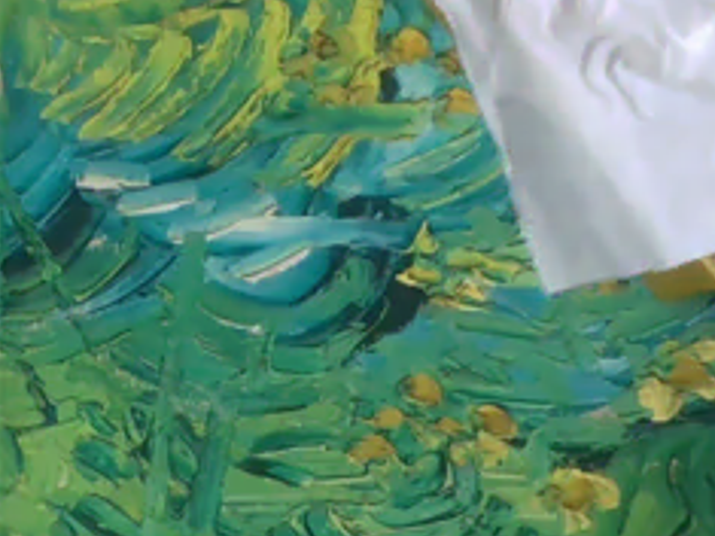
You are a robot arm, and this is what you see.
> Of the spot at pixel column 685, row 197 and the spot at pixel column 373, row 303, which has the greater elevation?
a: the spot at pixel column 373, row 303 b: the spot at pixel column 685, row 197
b
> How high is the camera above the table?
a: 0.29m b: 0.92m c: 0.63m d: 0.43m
d
